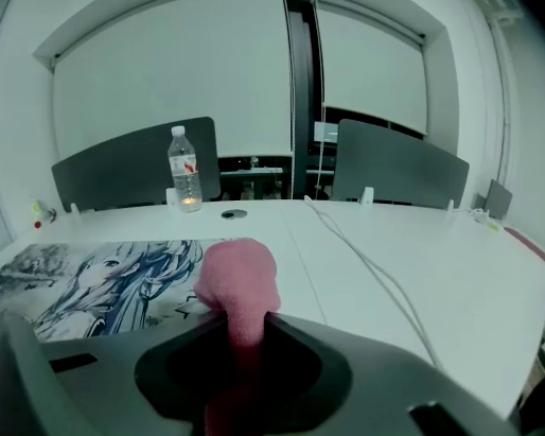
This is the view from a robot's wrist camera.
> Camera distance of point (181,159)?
approximately 347 millimetres
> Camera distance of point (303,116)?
approximately 623 millimetres
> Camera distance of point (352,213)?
approximately 430 millimetres
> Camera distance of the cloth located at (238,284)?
approximately 99 millimetres
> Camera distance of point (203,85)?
approximately 488 millimetres
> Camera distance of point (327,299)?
approximately 172 millimetres
